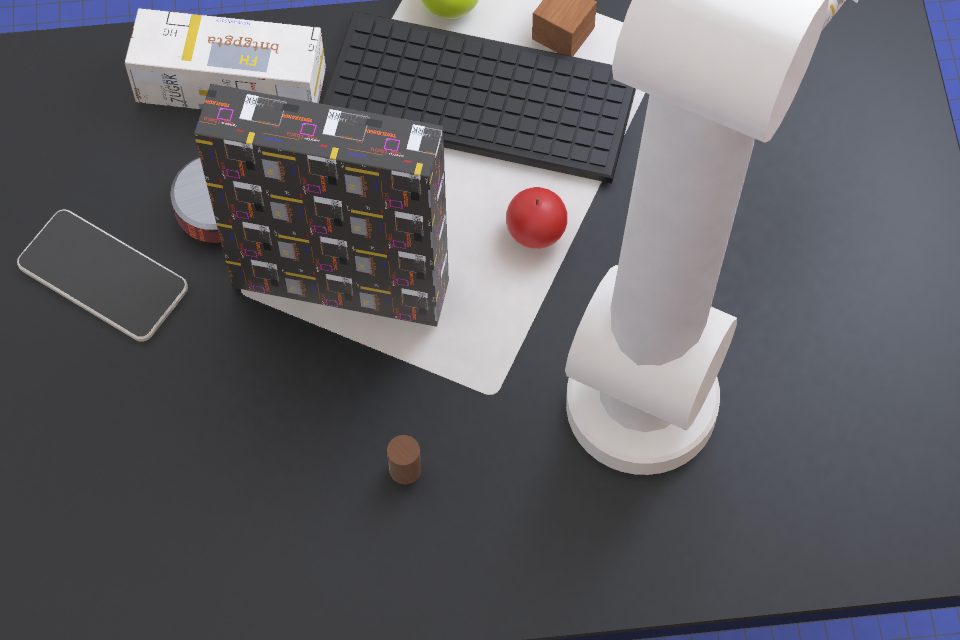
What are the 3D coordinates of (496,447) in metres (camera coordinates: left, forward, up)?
(-0.015, 1.844, -0.118)

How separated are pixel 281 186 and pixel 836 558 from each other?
1.958 ft

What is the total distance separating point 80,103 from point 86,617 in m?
0.542

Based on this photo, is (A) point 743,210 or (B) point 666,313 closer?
(B) point 666,313

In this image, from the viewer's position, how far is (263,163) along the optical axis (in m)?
1.687

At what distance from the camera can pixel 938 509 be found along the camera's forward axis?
181.6 centimetres

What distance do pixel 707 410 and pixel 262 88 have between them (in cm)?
54.0

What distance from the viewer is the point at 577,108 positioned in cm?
198.7

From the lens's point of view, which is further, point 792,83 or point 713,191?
point 713,191

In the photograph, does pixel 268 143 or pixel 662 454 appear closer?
pixel 268 143

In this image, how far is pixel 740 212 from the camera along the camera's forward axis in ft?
6.412

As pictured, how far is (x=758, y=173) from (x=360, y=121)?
483 mm

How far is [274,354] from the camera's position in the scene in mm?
1888

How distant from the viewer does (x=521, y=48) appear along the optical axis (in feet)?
6.638

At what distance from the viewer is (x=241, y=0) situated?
285.3 centimetres

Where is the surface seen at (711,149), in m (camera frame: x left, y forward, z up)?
(-0.166, 1.432, 0.122)

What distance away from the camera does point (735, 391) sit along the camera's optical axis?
1869 mm
